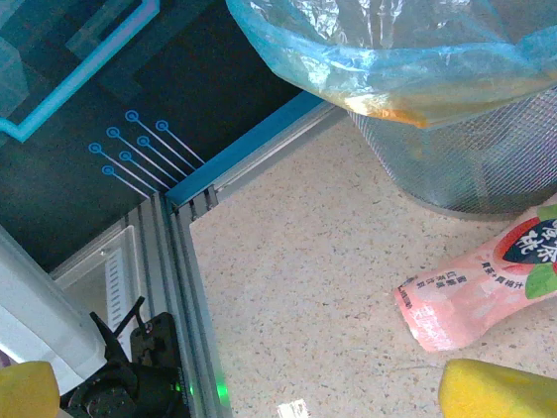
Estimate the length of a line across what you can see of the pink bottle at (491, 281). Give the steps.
Physical size ≈ 4.9 cm
Edge pixels: (474, 250), (510, 314)
Size in the image = √((510 − 474)² + (314 − 250)²) = 73 px
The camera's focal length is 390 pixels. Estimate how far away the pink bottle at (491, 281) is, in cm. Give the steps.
Depth = focal length × physical size / size in the image = 390 × 4.9 / 73 = 26.2 cm
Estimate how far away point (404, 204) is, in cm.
38.7
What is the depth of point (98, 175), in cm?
58.3
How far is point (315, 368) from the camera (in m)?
0.368
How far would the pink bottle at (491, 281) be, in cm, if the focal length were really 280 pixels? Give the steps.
Depth = focal length × physical size / size in the image = 280 × 4.9 / 73 = 18.8 cm
